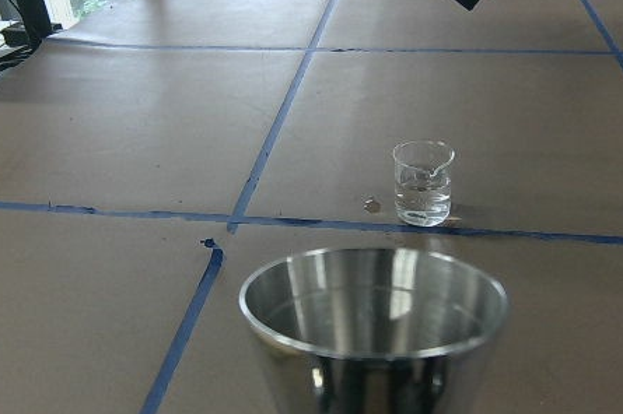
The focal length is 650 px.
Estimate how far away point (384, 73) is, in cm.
81.8
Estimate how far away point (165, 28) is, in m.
1.001
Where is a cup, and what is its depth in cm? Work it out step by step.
Location: (426, 195)
Edges: (395, 183), (450, 183)
Span in pixels = 450 - 395 = 55 px
Real span: about 4.4 cm
Depth = focal length * real span / span in pixels = 650 * 4.4 / 55 = 52.0 cm
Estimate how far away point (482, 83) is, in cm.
77.8
